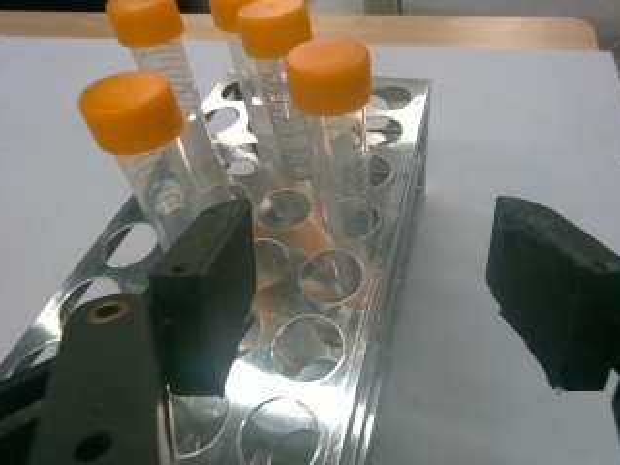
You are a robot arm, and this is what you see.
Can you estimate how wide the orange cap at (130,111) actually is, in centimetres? Around 2.0 cm, I'd say.
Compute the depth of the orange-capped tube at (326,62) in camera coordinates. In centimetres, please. Roughly 9.7 cm from the viewpoint.
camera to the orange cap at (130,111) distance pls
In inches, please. It's about 3.6 in away.
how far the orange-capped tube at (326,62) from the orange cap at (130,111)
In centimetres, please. Roughly 4.5 cm.
